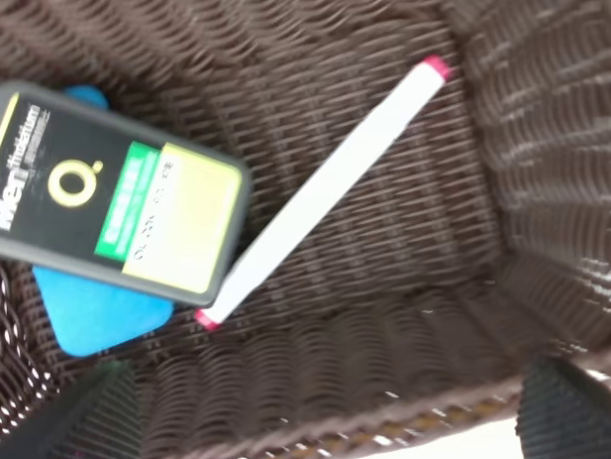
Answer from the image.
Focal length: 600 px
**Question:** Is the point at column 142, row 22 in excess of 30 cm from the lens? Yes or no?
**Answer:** no

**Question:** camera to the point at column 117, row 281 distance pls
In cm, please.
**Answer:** 21.1

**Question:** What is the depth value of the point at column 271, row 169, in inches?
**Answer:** 10.2

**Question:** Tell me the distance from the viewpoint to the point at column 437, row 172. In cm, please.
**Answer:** 25.7

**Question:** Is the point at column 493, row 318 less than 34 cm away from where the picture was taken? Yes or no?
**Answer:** yes

